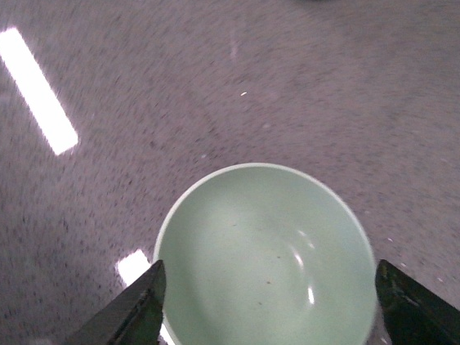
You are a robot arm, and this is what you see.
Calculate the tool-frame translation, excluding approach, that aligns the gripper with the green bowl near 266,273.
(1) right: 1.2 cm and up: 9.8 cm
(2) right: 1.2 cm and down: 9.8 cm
(2) right: 1.2 cm and down: 9.8 cm
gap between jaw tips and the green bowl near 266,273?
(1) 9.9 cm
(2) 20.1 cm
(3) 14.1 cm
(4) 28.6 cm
(3) 14.1 cm
